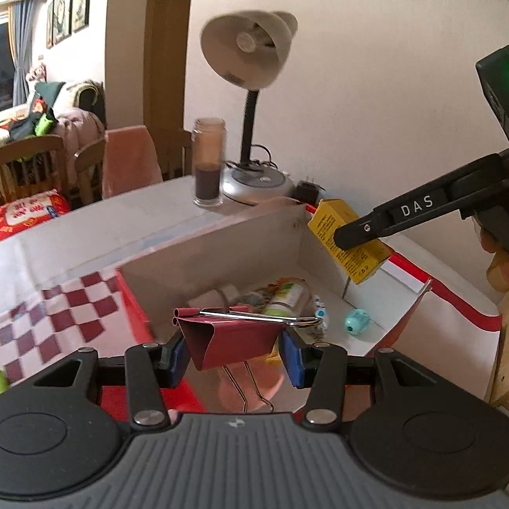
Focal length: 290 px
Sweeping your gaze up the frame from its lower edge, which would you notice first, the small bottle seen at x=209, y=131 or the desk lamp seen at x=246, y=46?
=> The small bottle
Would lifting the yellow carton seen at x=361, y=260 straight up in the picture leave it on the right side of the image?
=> Yes
